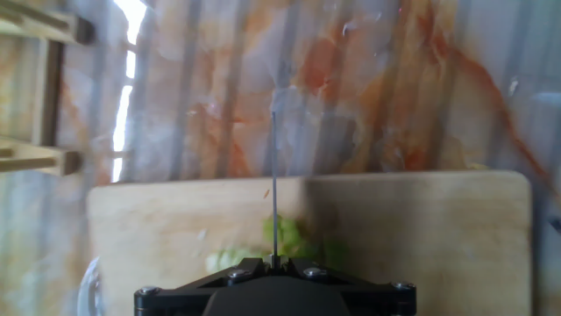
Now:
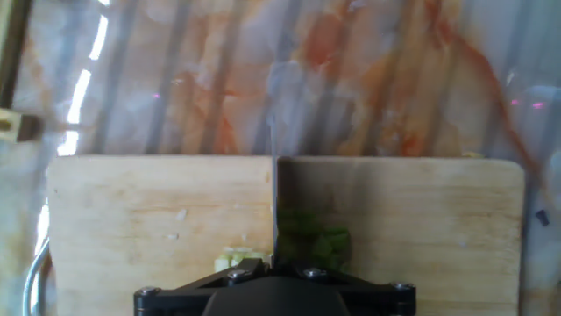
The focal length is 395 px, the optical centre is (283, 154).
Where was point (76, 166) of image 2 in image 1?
[110, 194]
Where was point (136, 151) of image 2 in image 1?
[161, 178]
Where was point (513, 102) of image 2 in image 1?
[517, 111]
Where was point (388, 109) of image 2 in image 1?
[388, 125]
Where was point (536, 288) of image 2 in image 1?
[552, 296]
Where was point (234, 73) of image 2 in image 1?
[241, 101]
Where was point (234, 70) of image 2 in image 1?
[240, 99]
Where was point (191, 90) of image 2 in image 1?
[204, 120]
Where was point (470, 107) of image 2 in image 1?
[471, 118]
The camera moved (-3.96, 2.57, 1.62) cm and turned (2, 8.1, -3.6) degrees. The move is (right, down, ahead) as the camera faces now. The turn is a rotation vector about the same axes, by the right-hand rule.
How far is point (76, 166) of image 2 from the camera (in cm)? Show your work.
Same point in image 1: (110, 194)
Lens distortion: small
Without the rotation = (110, 194) rotated by (-2, -8.1, 3.6) degrees = (35, 198)
Parallax in x = 35 - 76 = -41 px
Pixels from centre = 35 - 283 = -248 px
Depth = (focal length · move right - pixels from centre · move ahead) / parallax = (395 · (-3.96) - (-248) · 1.62) / (-41) = (-1564.2 - (-401.76)) / (-41) = -1162.44 / (-41) = 28.4 cm
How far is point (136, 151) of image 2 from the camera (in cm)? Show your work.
Same point in image 1: (161, 178)
Lens distortion: small
Without the rotation = (161, 178) rotated by (-2, -8.1, 3.6) degrees = (94, 184)
Parallax in x = 94 - 136 = -42 px
Pixels from centre = 94 - 283 = -189 px
Depth = (focal length · move right - pixels from centre · move ahead) / parallax = (395 · (-3.96) - (-189) · 1.62) / (-42) = (-1564.2 - (-306.18)) / (-42) = -1258.02 / (-42) = 30.0 cm
